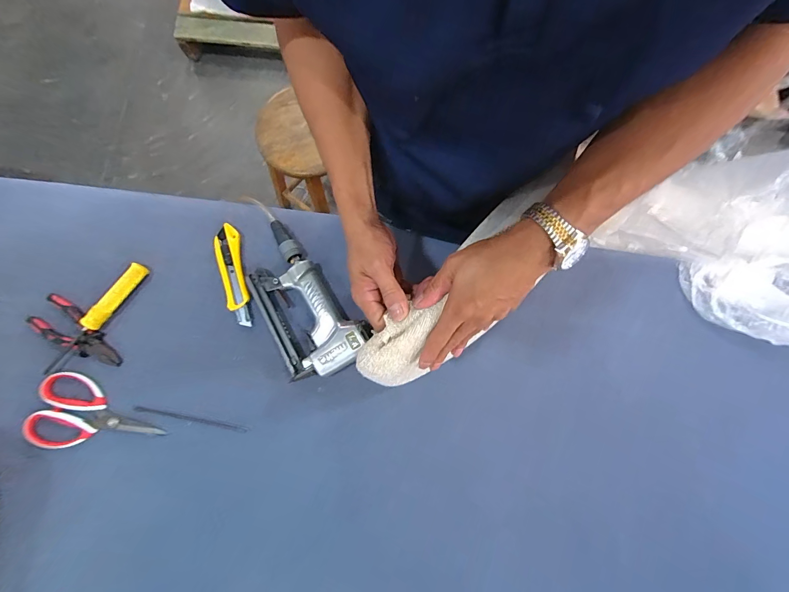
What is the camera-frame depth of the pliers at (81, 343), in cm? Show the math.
Edges: (46, 299), (118, 353)
True span across the view ≈ 13.5 cm
Span in pixels = √((118 - 46)² + (353 - 299)²) = 90 px
Focal length ≈ 350 px
Depth = focal length · true span / span in pixels = 350 · 13.5 / 90 = 52.5 cm
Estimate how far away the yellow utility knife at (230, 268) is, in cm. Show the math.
Edges: (225, 222), (240, 325)
True span across the view ≈ 16.2 cm
Span in pixels = √((240 - 225)² + (325 - 222)²) = 104 px
Depth = focal length · true span / span in pixels = 350 · 16.2 / 104 = 54.5 cm
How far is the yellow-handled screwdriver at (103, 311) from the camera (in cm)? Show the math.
Edges: (142, 264), (48, 374)
True span across the view ≈ 21.7 cm
Span in pixels = √((142 - 48)² + (374 - 264)²) = 145 px
Depth = focal length · true span / span in pixels = 350 · 21.7 / 145 = 52.4 cm
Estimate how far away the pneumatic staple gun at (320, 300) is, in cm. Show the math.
Edges: (270, 221), (368, 339)
True span across the view ≈ 23.1 cm
Span in pixels = √((368 - 270)² + (339 - 221)²) = 153 px
Depth = focal length · true span / span in pixels = 350 · 23.1 / 153 = 52.8 cm
